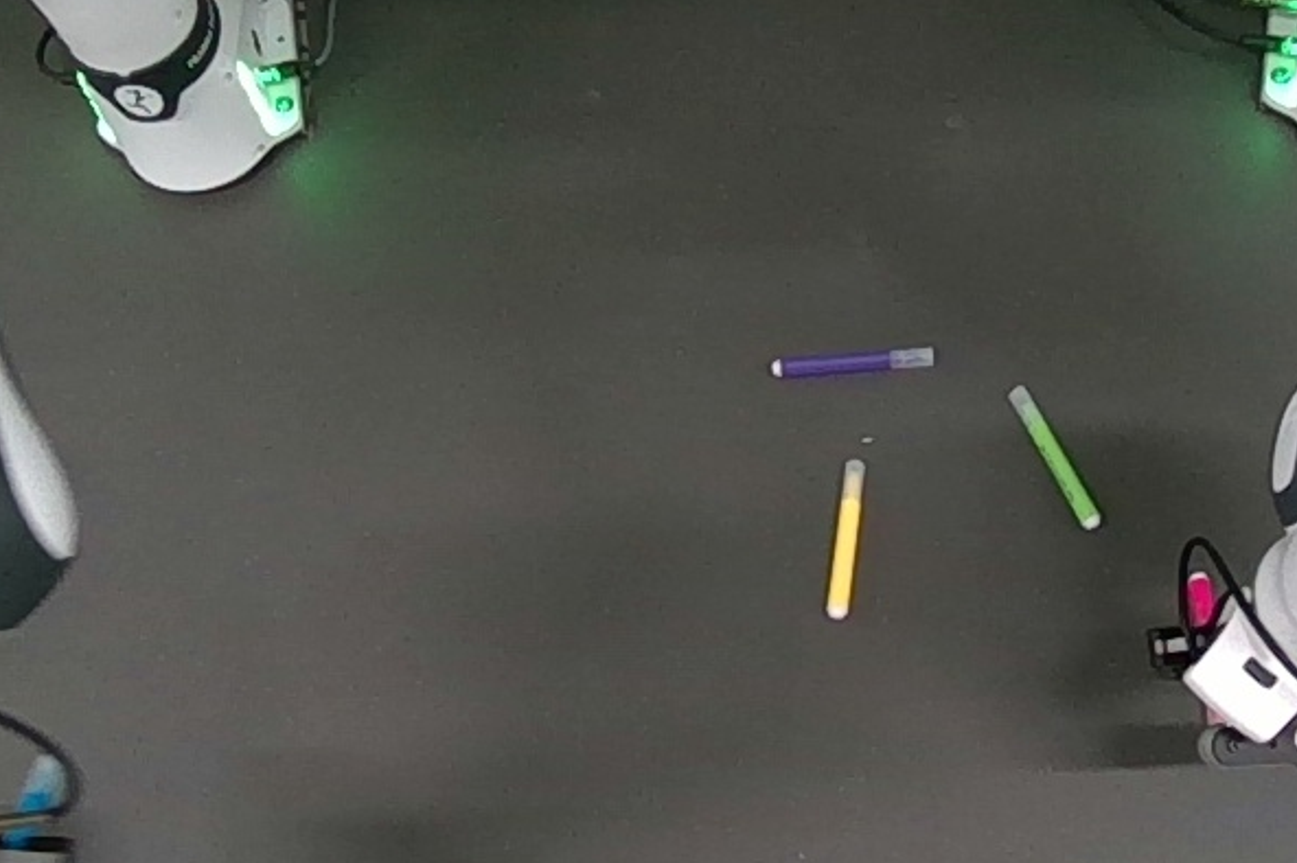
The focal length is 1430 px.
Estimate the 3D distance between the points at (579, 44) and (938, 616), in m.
0.627
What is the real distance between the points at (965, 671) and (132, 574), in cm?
66.2
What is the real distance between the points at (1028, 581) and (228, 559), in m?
0.634
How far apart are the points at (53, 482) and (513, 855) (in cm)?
53.5
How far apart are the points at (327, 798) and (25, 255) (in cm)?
58.0
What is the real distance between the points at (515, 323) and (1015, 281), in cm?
42.2
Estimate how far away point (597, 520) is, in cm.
114.5
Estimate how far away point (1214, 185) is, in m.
1.223
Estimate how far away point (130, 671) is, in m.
1.112
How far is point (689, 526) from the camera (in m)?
1.136
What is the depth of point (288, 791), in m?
1.074
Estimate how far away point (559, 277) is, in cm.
122.2
